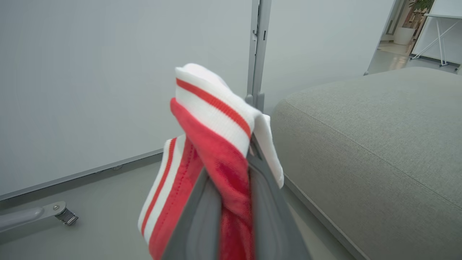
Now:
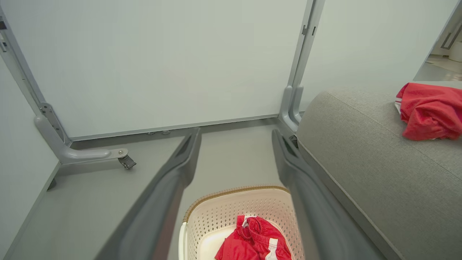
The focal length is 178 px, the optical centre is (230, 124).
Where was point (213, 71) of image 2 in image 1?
[160, 92]
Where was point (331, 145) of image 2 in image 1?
[298, 160]
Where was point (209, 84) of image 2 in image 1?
[158, 106]
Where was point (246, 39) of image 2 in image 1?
[192, 52]
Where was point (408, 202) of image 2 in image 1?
[385, 220]
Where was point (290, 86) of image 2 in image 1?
[250, 95]
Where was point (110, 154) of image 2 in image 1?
[42, 213]
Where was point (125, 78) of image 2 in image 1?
[49, 116]
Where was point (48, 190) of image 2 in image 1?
out of view
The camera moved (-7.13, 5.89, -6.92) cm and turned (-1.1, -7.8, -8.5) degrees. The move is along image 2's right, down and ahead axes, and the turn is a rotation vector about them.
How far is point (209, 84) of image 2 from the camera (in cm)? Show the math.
Same point in image 1: (158, 106)
Lens distortion: small
Without the rotation = (158, 106) rotated by (1.1, 7.8, 8.5) degrees = (188, 95)
Disparity in x = 188 - 209 = -21 px
Pixels from centre = 188 - 230 = -42 px
Depth = (focal length * move right - pixels from centre * move ahead) / disparity = (178 * (-7.13) - (-42) * (-6.92)) / (-21) = (-1269.14 - 290.64) / (-21) = -1559.78 / (-21) = 74.3 cm
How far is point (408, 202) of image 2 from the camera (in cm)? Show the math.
Same point in image 1: (385, 220)
Lens distortion: too large to triangulate
Estimated depth: about 35.9 cm
